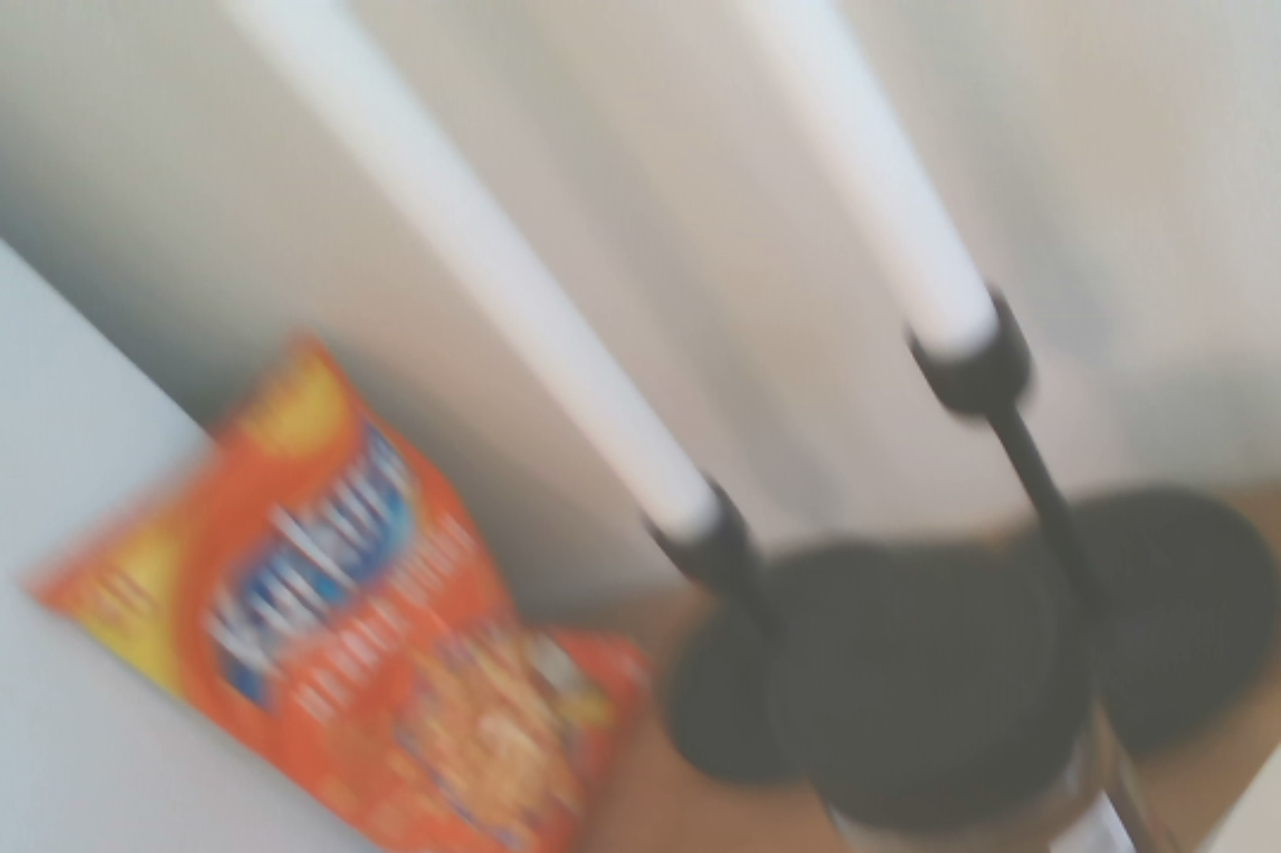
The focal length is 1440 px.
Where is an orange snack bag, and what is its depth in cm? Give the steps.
Location: (310, 588)
Endpoints: (183, 475), (567, 847)
Apparent size = √((567 - 183)² + (847 - 475)²) = 535 px
Real size ≈ 18.9 cm
Distance = focal length · real size / apparent size = 1440 · 18.9 / 535 = 50.9 cm
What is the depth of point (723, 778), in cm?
50.8
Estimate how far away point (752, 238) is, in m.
0.441
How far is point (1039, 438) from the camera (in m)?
0.477
